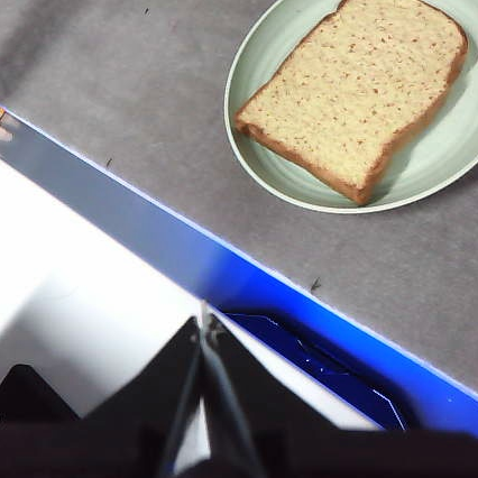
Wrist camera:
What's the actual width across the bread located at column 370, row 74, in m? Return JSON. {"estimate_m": 0.138}
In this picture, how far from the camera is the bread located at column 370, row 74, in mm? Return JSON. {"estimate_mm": 342}
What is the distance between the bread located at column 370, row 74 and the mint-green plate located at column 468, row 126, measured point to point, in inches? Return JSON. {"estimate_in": 2.8}
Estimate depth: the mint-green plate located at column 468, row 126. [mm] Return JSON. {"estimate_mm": 324}
